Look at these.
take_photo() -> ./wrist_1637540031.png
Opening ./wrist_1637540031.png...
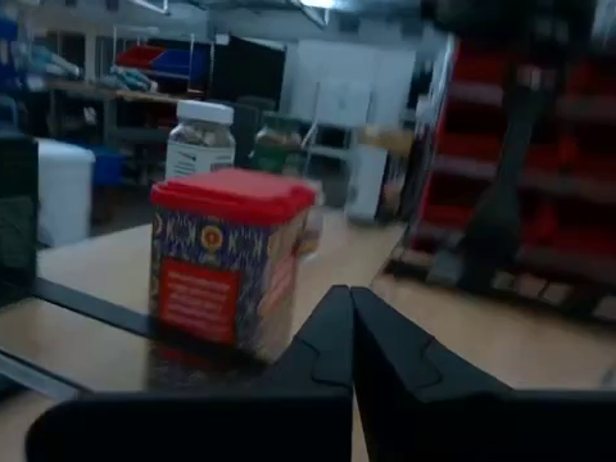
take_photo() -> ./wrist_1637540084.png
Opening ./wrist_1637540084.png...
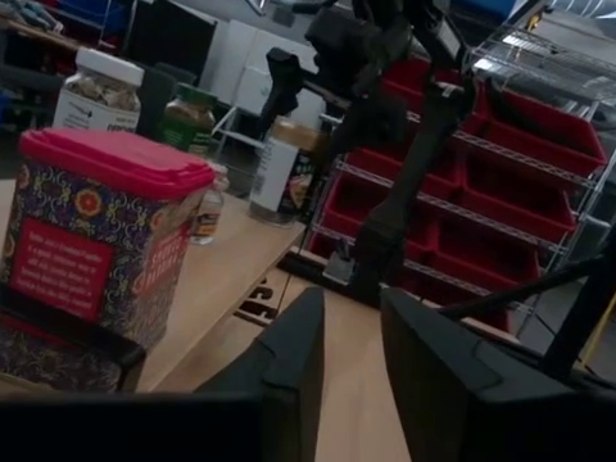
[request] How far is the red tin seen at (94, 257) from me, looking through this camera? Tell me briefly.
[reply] Somewhere near 0.13 m.
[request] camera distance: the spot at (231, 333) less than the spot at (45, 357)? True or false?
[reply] False
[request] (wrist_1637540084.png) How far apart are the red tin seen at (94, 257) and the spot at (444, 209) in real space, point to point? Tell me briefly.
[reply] approx 2.06 m
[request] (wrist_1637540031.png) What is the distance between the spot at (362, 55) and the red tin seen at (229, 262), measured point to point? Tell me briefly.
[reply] My estimate is 5.34 m.
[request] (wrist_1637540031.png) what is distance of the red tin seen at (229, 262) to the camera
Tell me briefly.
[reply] Approximately 0.14 m.
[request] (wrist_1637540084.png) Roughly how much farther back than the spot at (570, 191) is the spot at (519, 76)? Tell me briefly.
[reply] Looks like 1.36 m.
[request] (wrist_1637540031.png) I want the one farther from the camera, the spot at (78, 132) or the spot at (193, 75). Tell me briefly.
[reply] Looks like the spot at (193, 75).
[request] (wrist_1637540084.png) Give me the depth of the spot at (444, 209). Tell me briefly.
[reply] It's 2.05 m away.
